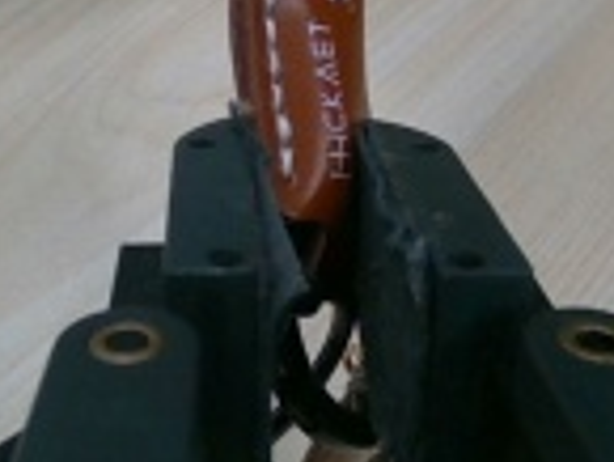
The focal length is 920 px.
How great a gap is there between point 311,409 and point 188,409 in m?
0.032

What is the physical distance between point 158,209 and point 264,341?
0.139 meters

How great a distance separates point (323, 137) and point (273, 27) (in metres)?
0.013

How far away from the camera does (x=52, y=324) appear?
19.6 centimetres

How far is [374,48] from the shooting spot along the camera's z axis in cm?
24.6

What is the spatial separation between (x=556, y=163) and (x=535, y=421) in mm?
176

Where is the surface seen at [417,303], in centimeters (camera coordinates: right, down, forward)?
(0.9, 0.6, 7.9)

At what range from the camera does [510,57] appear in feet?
0.827

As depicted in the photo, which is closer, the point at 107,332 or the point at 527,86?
the point at 107,332

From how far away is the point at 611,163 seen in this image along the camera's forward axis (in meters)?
0.239

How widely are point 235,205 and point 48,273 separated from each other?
12.6 cm

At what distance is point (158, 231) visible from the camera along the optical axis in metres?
0.210

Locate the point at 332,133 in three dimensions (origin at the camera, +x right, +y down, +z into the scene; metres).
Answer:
(0.003, -0.011, 0.098)

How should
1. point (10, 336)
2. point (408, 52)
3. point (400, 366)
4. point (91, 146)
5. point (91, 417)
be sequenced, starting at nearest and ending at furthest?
1. point (91, 417)
2. point (400, 366)
3. point (10, 336)
4. point (91, 146)
5. point (408, 52)

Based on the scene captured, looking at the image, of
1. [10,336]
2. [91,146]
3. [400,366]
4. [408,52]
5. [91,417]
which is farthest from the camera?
[408,52]

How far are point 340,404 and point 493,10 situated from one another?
0.189m

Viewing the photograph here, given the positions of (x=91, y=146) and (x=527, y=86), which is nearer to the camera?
(x=91, y=146)

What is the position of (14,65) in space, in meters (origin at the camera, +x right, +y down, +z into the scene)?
(-0.074, -0.042, 0.226)

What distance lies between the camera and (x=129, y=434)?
0.061 metres

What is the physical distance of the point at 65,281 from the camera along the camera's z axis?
0.201 metres

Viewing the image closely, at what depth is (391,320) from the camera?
8.6cm

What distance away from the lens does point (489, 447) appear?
8.1 centimetres

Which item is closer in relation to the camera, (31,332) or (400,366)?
(400,366)
